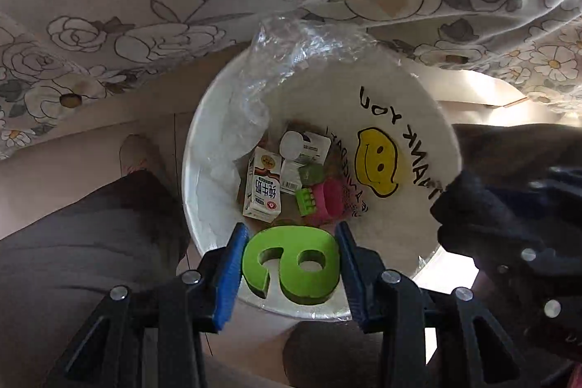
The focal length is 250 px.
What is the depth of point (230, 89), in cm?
18.2
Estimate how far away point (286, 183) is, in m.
0.403
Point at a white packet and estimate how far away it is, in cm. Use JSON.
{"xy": [302, 158], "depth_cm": 40.4}
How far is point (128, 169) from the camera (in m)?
0.360
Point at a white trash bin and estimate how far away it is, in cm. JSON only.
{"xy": [434, 109], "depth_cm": 20.5}
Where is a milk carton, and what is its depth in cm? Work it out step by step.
Position in the image: (264, 189)
Edge pixels: (246, 182), (280, 186)
Size in pixels = sqrt((280 - 246)**2 + (186 - 182)**2) = 34 px
Actual size ~ 5.3 cm
Distance from the camera = focal length * actual size / size in pixels = 250 * 5.3 / 34 = 39.0 cm
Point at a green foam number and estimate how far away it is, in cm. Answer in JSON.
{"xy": [291, 271], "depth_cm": 9.7}
